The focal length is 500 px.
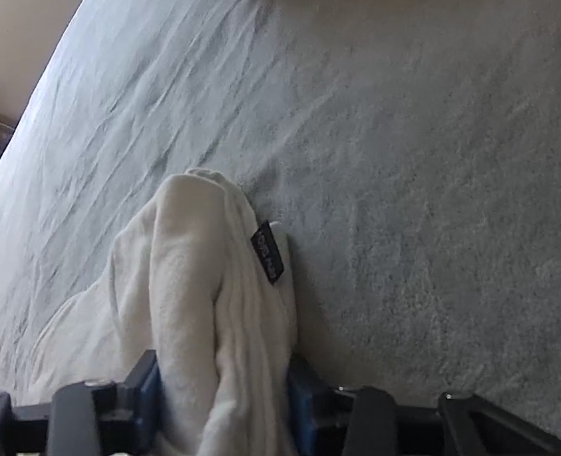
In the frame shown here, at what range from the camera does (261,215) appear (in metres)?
0.20

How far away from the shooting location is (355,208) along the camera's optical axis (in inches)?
6.23

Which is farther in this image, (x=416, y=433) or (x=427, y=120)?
(x=427, y=120)

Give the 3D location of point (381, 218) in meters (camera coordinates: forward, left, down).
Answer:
(0.148, -0.031, -0.003)

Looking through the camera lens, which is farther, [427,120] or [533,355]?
[427,120]

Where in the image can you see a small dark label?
(267,251)

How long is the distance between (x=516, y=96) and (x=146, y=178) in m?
0.26

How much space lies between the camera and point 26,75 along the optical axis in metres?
2.32

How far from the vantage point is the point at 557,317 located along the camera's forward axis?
9.6 cm

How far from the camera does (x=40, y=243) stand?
1.732 feet

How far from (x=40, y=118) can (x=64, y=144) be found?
0.46 m

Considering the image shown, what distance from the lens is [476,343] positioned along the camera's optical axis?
0.362 feet

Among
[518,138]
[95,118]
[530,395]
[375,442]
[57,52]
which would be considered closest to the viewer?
[375,442]

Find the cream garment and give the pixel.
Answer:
(197,294)

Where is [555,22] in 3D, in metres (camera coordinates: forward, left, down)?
(0.116, -0.080, -0.058)

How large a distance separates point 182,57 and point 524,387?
330mm

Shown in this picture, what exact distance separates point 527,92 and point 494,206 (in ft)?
0.11

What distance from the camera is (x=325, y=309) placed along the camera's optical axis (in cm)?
15.1

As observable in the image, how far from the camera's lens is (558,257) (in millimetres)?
101
